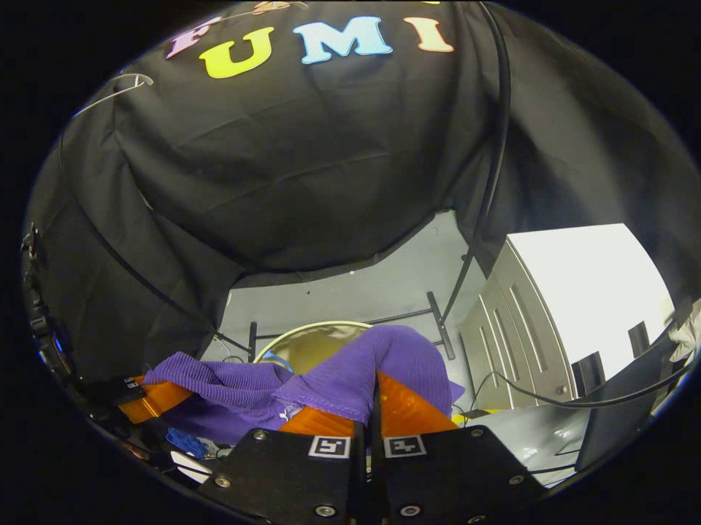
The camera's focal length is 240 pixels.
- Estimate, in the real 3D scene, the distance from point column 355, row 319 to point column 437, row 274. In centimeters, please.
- Approximately 42.0 cm.
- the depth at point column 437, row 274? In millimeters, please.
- The camera is 981 mm from point column 437, row 274.
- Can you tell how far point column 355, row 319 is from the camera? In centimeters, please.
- Its depth is about 90.9 cm.
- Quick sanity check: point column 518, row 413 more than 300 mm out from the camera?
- yep
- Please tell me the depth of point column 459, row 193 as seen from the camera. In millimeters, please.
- About 1089 mm from the camera.
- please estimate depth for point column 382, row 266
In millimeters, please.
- Its depth is about 1067 mm.
